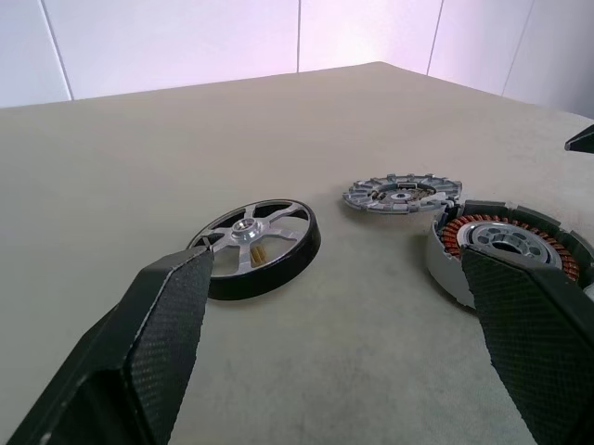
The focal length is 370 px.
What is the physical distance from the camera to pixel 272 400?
0.164 metres

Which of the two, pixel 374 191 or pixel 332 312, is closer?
pixel 332 312

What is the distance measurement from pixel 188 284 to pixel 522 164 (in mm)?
404

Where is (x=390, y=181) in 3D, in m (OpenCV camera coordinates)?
(0.077, -0.037, 0.303)

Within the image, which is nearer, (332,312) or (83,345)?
(83,345)

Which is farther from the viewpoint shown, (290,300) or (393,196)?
(393,196)

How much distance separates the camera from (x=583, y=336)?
59mm

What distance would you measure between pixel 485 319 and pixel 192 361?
0.072 metres

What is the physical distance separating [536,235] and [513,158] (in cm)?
21.5

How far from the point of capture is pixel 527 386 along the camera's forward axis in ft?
0.237

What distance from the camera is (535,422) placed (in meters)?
0.070

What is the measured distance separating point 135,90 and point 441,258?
54.4 cm

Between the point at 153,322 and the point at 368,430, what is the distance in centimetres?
12.3

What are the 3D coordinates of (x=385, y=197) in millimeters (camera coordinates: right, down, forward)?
(68, -22, 283)

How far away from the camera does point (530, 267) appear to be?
7.4 centimetres

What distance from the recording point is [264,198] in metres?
0.312

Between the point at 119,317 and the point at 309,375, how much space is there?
0.129 meters

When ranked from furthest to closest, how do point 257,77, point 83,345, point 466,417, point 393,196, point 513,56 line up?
point 513,56
point 257,77
point 393,196
point 466,417
point 83,345

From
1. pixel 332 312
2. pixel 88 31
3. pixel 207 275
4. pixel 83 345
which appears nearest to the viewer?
pixel 83 345

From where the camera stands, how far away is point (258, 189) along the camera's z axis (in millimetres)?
324

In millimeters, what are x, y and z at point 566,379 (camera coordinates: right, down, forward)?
(46, 27, 62)

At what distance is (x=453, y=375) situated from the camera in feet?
0.563

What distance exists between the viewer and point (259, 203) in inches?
9.91
